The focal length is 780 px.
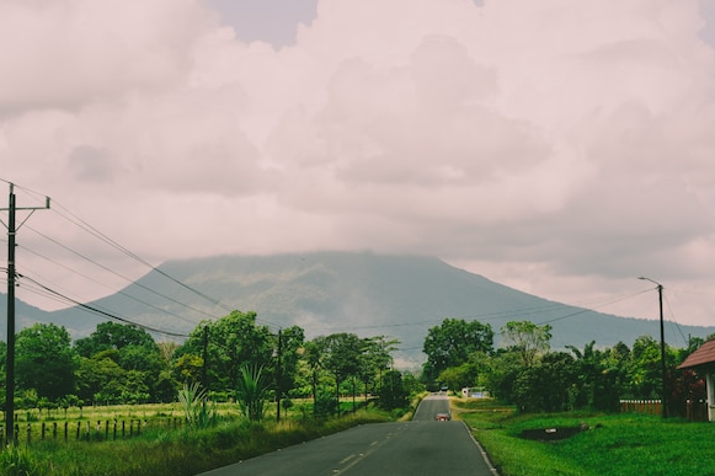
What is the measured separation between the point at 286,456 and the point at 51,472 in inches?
482

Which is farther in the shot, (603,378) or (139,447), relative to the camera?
(603,378)

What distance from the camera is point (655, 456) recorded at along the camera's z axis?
86.7 ft

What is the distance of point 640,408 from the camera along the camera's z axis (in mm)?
63570

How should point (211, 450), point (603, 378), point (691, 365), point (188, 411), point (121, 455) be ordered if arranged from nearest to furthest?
point (121, 455) → point (211, 450) → point (188, 411) → point (691, 365) → point (603, 378)

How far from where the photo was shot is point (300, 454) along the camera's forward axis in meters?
29.4

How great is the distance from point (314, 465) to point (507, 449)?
9982 millimetres

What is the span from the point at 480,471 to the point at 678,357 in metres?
58.3

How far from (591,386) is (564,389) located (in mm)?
4073

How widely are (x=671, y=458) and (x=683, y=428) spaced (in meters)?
12.8

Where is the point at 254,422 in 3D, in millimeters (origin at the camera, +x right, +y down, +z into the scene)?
(-4752, 8485, 35605)

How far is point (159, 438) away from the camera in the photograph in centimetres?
2748

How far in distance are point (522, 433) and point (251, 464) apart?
2726 centimetres

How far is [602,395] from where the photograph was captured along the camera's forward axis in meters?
70.1

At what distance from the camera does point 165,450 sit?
79.0ft

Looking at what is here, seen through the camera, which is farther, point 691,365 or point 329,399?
point 329,399

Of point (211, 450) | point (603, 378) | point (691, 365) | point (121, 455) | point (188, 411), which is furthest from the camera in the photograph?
point (603, 378)

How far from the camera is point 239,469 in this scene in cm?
2356

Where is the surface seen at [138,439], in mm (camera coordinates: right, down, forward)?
(-8812, 8120, 31112)

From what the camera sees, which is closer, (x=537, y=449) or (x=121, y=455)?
(x=121, y=455)

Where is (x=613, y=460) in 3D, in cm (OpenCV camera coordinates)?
(935, 814, 2842)

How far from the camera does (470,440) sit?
38.0 meters

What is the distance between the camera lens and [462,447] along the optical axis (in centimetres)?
3288
